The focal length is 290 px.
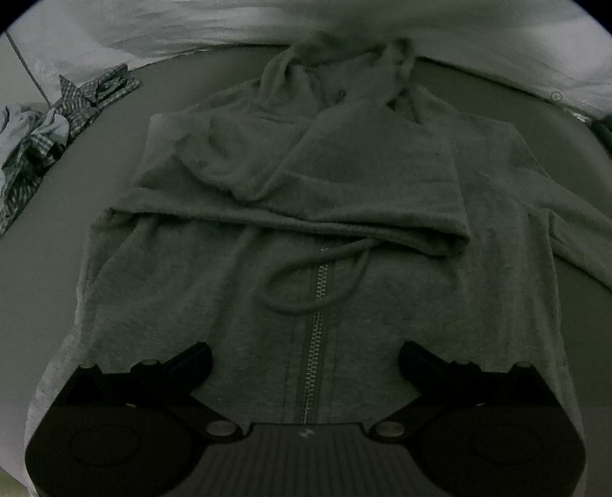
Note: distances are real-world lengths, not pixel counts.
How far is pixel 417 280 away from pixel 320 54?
0.36 metres

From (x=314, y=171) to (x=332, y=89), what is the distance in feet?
0.52

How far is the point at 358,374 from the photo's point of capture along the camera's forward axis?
144mm

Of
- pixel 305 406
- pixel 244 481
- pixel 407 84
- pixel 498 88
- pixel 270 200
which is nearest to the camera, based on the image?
pixel 244 481

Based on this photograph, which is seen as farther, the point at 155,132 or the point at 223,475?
the point at 155,132

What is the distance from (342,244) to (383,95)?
0.20 meters

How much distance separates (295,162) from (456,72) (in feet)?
1.56

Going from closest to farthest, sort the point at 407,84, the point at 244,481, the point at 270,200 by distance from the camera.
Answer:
the point at 244,481 < the point at 270,200 < the point at 407,84

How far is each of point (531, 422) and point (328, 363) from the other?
0.11 m

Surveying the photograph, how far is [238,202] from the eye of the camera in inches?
7.72

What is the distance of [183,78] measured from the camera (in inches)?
13.91

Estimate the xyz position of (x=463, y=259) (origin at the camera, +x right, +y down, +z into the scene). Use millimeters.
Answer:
(101, -9, 171)

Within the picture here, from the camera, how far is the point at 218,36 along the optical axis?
0.39 meters

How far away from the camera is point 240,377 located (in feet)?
0.47

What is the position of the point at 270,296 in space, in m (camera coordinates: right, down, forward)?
(-0.023, 0.014, 0.164)

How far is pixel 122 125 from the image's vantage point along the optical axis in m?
0.29

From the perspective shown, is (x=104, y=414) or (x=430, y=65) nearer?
(x=104, y=414)

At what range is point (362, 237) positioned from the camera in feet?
0.58

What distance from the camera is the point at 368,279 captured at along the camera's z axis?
16.8 centimetres

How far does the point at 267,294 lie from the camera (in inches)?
6.48

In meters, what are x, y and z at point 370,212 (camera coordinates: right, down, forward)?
(0.036, -0.037, 0.169)

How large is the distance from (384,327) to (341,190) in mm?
93

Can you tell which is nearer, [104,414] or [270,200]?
[104,414]
